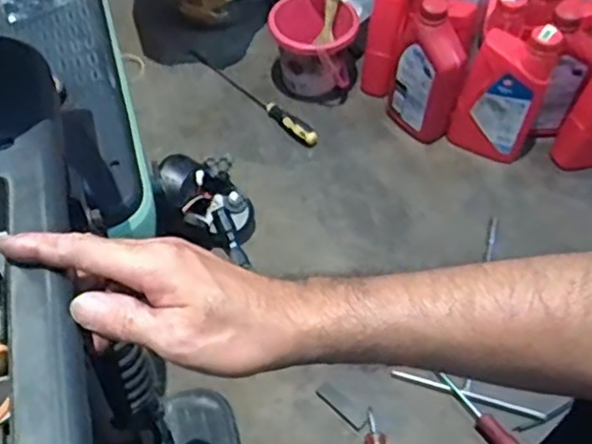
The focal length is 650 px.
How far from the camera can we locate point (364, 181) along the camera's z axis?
109.9 centimetres

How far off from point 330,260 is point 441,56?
36.6cm

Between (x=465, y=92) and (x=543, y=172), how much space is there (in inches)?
8.50

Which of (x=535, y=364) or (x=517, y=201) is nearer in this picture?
(x=535, y=364)

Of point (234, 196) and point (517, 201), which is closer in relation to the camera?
point (234, 196)

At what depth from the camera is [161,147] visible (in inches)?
46.77

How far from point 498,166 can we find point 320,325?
913 mm

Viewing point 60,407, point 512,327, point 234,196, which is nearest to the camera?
point 60,407

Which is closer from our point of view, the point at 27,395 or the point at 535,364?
the point at 27,395

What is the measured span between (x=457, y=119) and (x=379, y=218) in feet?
0.760

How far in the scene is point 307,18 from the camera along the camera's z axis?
1.230 metres

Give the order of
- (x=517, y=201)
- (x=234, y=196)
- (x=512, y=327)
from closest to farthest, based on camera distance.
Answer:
(x=512, y=327) → (x=234, y=196) → (x=517, y=201)

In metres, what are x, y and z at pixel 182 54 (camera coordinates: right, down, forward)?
(-0.231, -0.338, 1.316)

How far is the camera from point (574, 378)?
33.4 cm

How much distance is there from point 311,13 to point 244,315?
1.005m

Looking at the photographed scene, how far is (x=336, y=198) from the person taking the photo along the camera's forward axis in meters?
1.078

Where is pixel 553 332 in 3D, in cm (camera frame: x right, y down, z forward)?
(12.3, 5.3, 32.1)

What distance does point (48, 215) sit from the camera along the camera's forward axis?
367 millimetres

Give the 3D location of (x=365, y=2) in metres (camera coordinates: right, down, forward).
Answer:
(0.122, -0.393, 1.197)

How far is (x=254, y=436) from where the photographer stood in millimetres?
828

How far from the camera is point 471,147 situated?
3.815 ft

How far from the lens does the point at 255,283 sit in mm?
340

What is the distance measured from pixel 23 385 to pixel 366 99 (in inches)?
40.84
